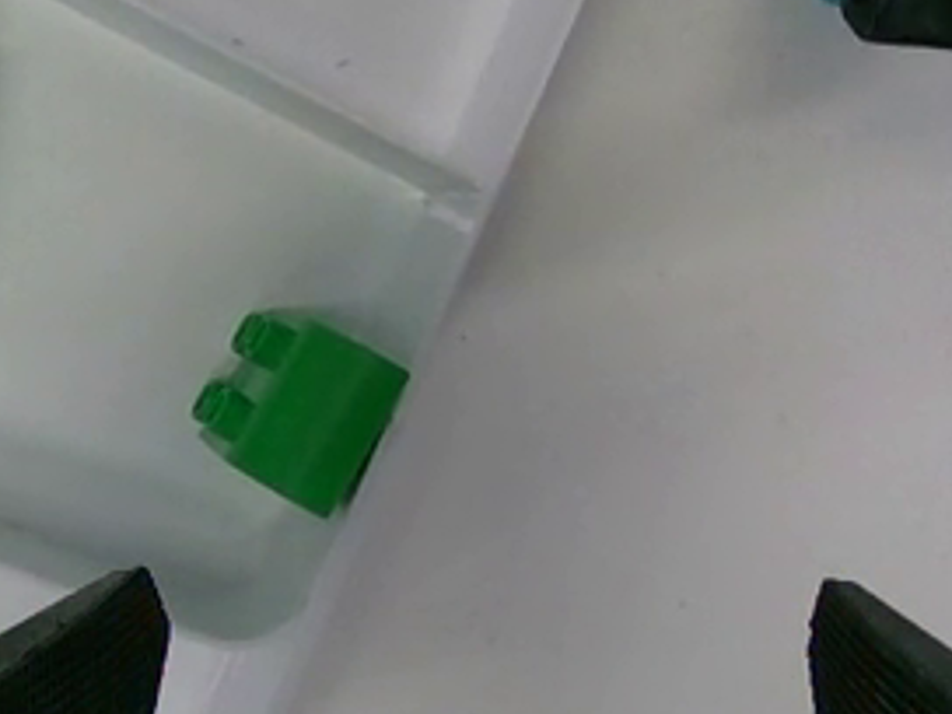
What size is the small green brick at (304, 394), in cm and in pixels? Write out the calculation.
True size ≈ 3.2 cm
Edges: (255, 481), (341, 332)
Apparent size = sqrt((341 - 255)^2 + (481 - 332)^2) = 172 px
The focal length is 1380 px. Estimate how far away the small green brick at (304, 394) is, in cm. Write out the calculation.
Depth = focal length * true size / apparent size = 1380 * 3.2 / 172 = 25.7 cm
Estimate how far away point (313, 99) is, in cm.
27.8
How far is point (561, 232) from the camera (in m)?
0.32
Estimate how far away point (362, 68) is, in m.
0.29
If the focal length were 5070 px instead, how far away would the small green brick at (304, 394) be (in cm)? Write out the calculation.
Depth = focal length * true size / apparent size = 5070 * 3.2 / 172 = 94.3 cm
